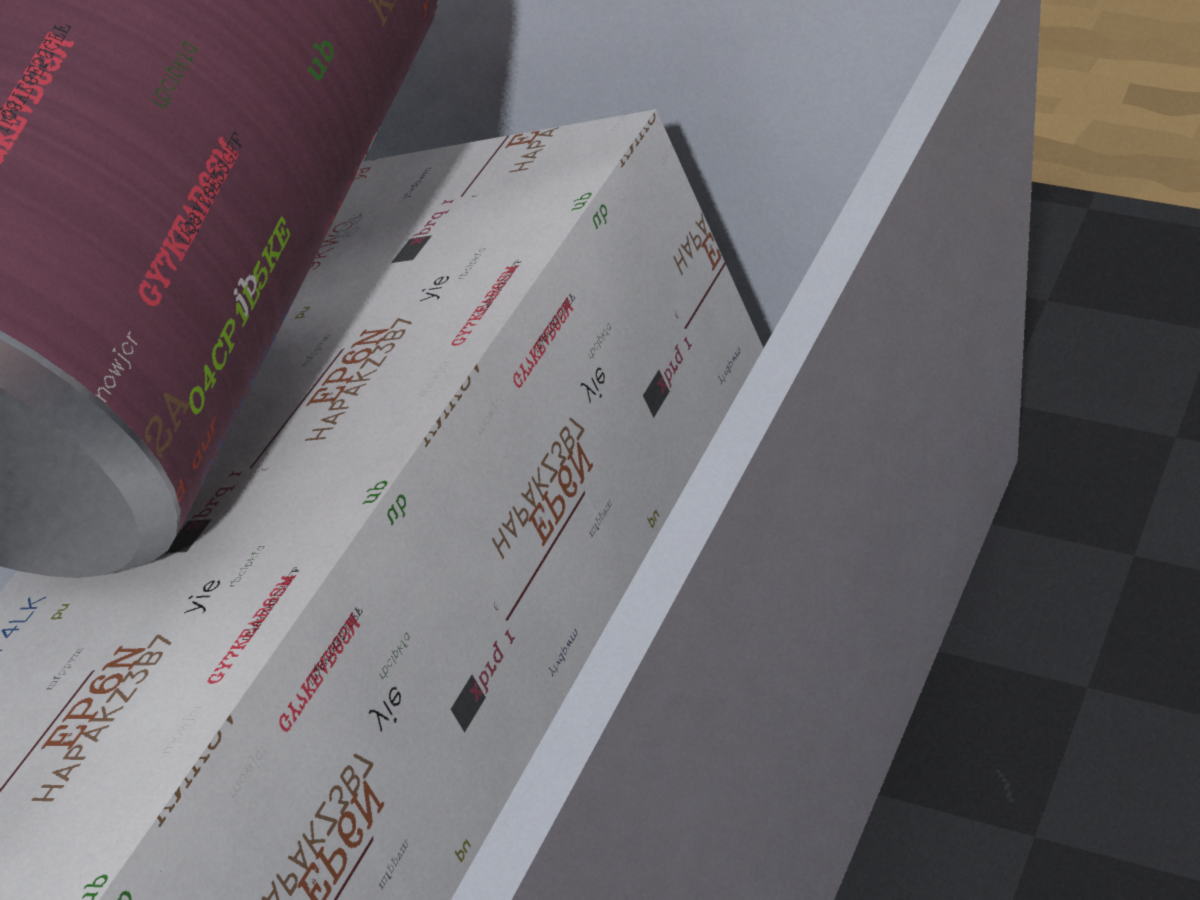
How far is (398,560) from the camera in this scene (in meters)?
0.320

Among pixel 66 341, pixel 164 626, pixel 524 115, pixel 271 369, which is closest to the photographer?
pixel 66 341

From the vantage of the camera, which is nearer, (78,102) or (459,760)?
(78,102)

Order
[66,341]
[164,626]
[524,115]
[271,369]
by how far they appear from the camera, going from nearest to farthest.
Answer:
1. [66,341]
2. [164,626]
3. [271,369]
4. [524,115]

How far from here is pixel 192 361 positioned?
30.3 cm

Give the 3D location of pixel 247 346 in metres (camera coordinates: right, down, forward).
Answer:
(-0.050, -0.015, 0.316)

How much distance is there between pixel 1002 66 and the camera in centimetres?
35.9

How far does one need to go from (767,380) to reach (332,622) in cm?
7.1

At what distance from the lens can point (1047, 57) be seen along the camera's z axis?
1.677m

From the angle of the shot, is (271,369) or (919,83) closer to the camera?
(919,83)

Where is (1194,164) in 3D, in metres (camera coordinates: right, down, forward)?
(0.416, -0.200, 1.558)

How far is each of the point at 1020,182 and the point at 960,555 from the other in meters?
0.069

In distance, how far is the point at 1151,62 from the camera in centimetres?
165.9

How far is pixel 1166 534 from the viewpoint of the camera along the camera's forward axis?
426mm

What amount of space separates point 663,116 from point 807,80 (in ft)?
0.103

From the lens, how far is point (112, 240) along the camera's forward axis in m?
0.293

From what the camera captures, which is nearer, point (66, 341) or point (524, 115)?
point (66, 341)

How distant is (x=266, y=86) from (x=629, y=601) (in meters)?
0.103

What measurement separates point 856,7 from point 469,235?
7.8 centimetres

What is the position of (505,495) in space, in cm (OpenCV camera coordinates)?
(-1.5, 0.7, 34.3)

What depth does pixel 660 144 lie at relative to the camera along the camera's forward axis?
0.388m

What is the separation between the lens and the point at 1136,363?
0.464 metres

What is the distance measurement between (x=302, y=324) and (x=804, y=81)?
0.100m
